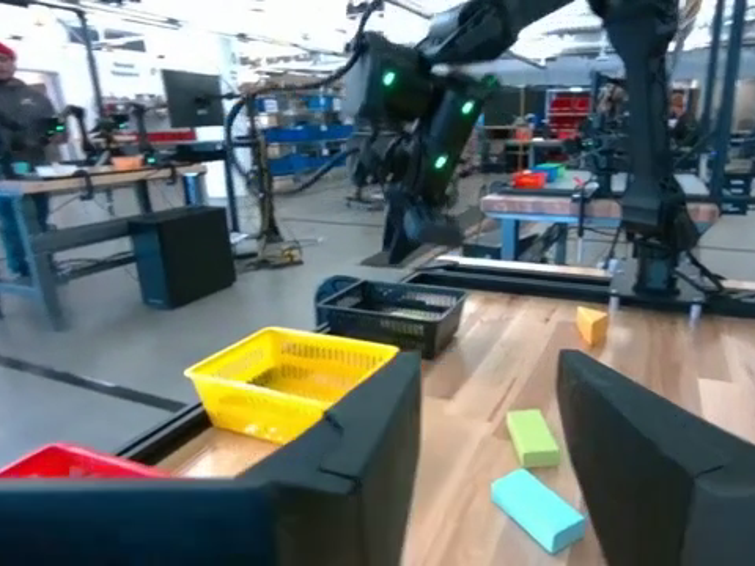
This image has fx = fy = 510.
**How far off is the red basket at [63, 461] from the fingertips in each gripper direction? Give it in cm.**
Left: 25.8 cm, down: 15.9 cm, forward: 16.7 cm.

